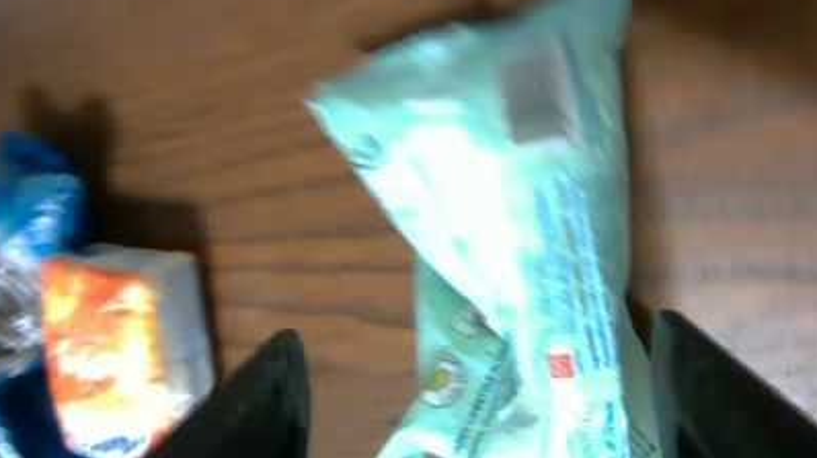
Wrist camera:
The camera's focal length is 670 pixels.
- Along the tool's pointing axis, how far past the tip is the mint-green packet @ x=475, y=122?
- About 6.2 cm.
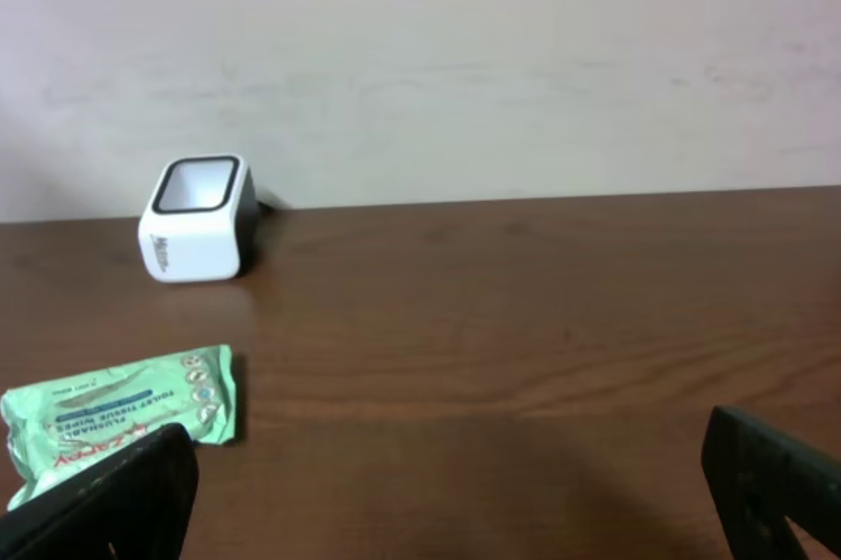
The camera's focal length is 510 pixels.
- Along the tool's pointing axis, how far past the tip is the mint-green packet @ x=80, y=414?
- About 15.5 cm.
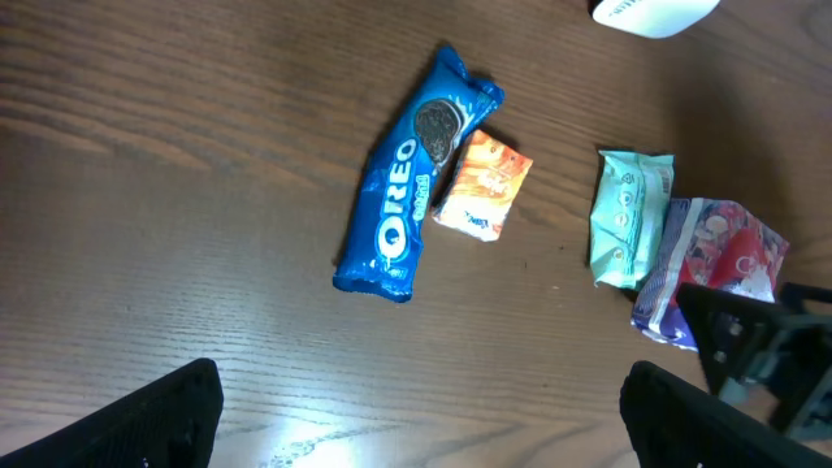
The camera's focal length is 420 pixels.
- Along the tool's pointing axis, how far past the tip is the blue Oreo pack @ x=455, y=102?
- About 24.3 cm.
